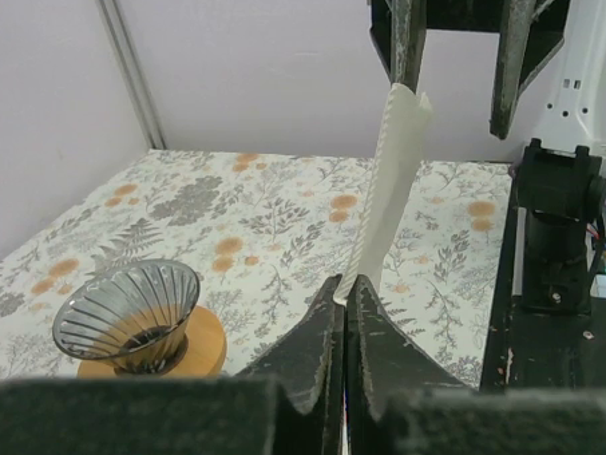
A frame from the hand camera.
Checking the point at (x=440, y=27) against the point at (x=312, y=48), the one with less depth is the point at (x=440, y=27).
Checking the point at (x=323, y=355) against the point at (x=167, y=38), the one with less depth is the point at (x=323, y=355).
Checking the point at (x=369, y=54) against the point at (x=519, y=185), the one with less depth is the point at (x=519, y=185).
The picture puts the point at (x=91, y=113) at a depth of 0.969 metres.
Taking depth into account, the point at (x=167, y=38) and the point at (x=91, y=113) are 0.193 metres apart.
